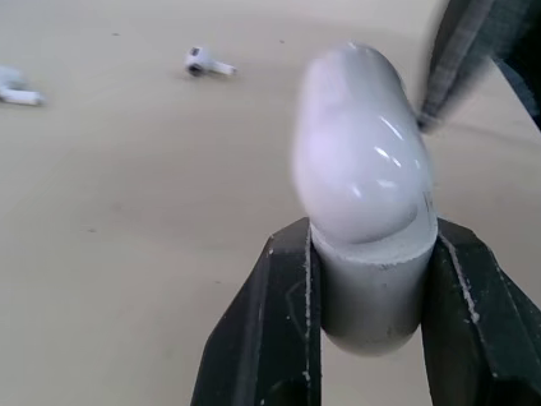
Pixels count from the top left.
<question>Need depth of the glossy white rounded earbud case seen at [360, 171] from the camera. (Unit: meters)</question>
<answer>about 0.068 meters</answer>
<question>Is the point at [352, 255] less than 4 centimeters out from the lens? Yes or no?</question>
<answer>no</answer>
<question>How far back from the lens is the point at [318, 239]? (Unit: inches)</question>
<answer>about 2.9 inches</answer>
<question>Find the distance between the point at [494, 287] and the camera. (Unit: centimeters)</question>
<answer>about 6.6 centimeters</answer>
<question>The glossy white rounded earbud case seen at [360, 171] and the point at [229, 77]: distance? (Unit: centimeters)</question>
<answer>about 24.5 centimeters</answer>
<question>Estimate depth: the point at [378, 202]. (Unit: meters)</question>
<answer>about 0.068 meters</answer>
